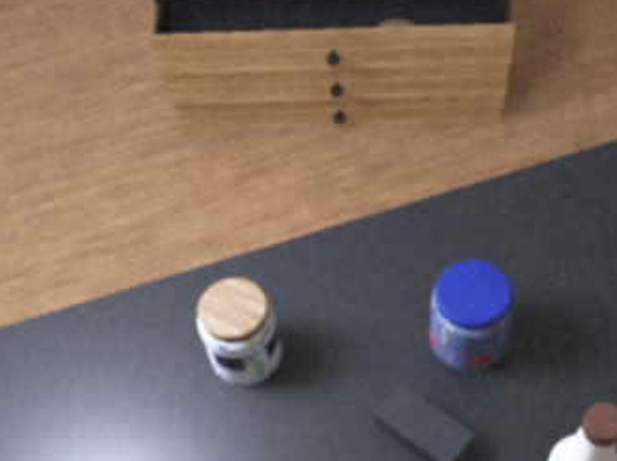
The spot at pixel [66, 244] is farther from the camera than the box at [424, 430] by 112.7 cm.
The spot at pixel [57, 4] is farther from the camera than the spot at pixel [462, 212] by 137.6 cm.
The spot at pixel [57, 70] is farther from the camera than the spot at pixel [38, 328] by 128.8 cm.
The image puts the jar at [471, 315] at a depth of 93.4 cm.
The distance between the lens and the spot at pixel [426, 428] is 94.2 cm.
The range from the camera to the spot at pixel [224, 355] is 96.7 cm.
